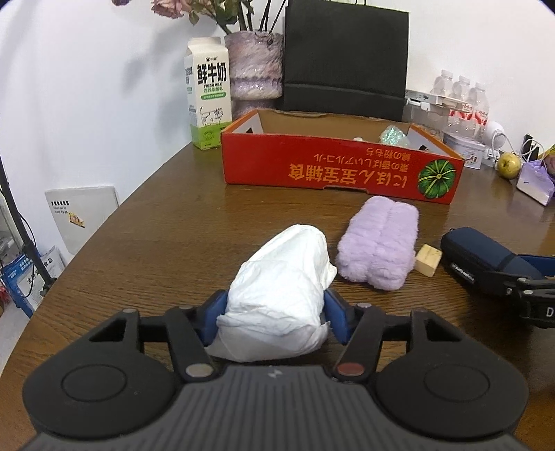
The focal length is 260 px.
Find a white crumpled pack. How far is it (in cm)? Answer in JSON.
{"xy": [281, 295], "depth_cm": 12.9}
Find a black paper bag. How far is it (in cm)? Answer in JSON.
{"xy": [344, 58], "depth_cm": 41.9}
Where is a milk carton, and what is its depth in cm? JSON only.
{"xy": [207, 93], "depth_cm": 42.7}
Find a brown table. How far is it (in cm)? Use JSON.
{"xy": [166, 222], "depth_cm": 26.8}
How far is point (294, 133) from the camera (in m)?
0.504
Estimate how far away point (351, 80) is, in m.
0.442
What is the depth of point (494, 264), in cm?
15.5
